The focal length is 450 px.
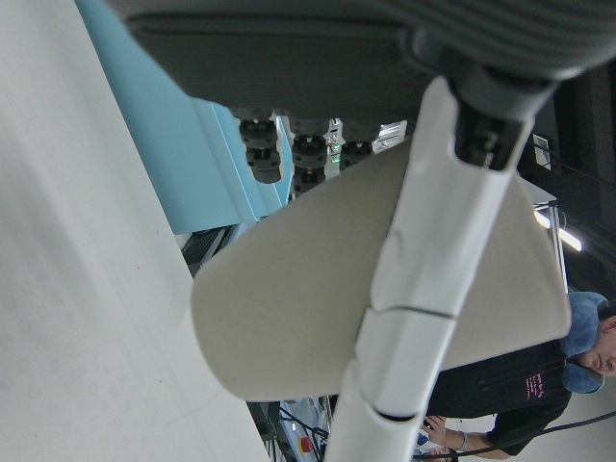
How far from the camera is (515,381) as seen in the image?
1263 millimetres

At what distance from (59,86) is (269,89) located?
340 mm

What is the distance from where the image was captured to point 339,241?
0.11 meters

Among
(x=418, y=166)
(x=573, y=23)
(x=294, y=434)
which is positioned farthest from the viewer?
(x=294, y=434)

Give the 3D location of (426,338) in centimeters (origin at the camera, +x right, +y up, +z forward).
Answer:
(2.2, -2.0, 8.3)

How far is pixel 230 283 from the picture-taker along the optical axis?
122mm

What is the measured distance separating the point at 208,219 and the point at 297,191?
1.076ft

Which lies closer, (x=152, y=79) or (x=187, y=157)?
(x=152, y=79)

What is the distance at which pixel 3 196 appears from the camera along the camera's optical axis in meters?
0.27

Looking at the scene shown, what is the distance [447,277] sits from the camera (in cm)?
8.0

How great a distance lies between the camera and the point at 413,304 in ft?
0.27

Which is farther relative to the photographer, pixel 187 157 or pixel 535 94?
pixel 187 157

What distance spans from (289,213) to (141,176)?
1.195ft

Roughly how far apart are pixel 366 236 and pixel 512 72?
0.05 meters

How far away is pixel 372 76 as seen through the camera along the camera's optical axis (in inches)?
3.17

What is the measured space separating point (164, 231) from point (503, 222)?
1.342ft

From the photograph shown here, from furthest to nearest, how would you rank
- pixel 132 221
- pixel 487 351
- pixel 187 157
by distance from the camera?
1. pixel 187 157
2. pixel 132 221
3. pixel 487 351

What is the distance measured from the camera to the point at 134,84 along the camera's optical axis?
0.44 meters

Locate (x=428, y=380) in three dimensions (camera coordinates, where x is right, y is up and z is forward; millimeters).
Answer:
(24, -30, 88)

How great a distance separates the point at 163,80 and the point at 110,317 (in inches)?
9.23

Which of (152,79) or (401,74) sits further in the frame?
(152,79)

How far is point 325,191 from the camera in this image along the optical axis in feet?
0.38

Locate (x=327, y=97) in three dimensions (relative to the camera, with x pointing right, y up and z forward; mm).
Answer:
(4, 26, 88)
